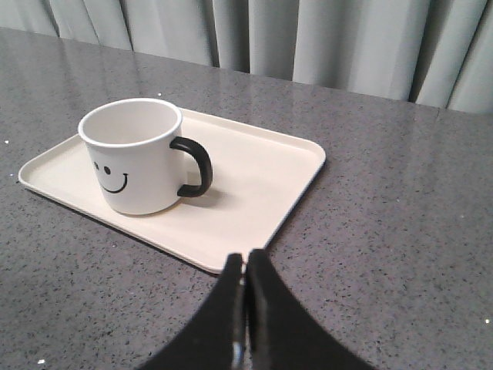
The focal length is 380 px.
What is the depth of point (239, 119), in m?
0.543
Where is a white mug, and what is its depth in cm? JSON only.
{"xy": [135, 146], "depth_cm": 32.2}
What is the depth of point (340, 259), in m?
0.333
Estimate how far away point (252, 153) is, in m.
0.467
